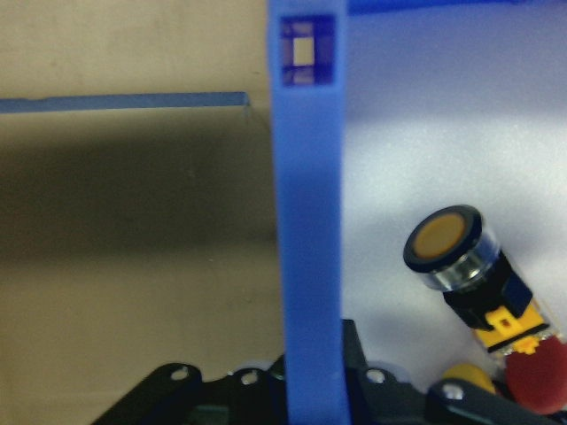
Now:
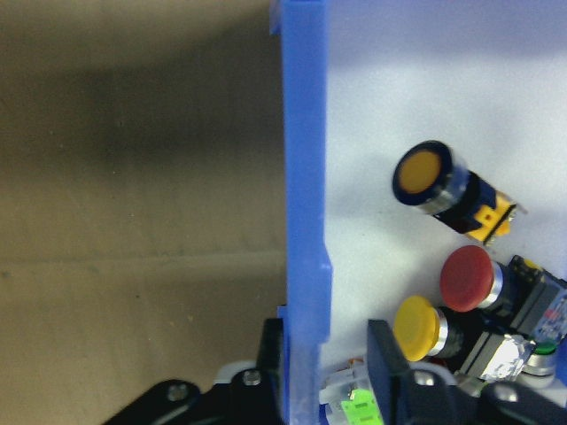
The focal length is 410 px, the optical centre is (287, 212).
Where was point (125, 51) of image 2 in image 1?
hidden
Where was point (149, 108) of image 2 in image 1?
hidden
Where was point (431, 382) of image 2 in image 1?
on the gripper
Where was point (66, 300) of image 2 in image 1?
hidden
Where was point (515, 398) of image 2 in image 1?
on the gripper
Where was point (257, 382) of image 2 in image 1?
on the gripper
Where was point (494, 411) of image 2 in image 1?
on the gripper
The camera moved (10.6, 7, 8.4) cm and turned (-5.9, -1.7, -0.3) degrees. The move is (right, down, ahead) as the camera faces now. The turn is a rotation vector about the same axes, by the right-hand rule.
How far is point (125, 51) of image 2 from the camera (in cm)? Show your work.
In image 1: hidden, so can't triangulate
Estimated depth ≈ 22.7 cm
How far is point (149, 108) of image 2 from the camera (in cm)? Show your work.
In image 1: hidden, so can't triangulate
Estimated depth ≈ 23.8 cm
